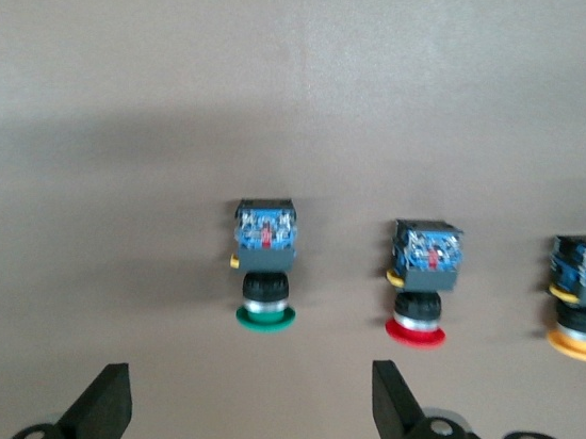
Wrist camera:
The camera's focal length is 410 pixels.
From the green-capped button @ (266, 271) to the red-capped button @ (419, 281) it is 9 centimeters.
The depth of the spot at (353, 348) is 30 centimeters.
The green-capped button @ (266, 271) sits 25 centimeters from the camera.
